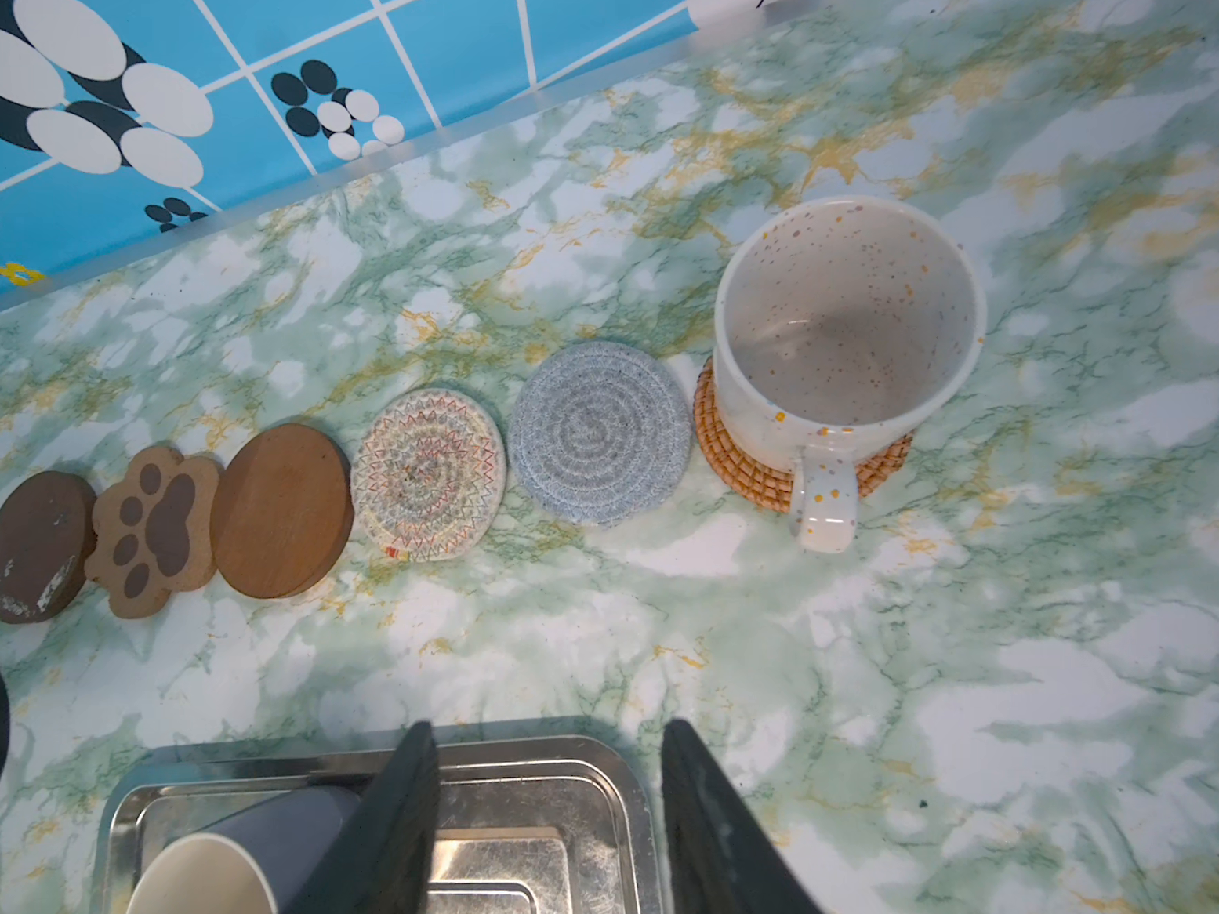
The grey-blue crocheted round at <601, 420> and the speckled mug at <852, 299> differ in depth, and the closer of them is the speckled mug.
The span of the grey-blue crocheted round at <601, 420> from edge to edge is 10.5 cm.
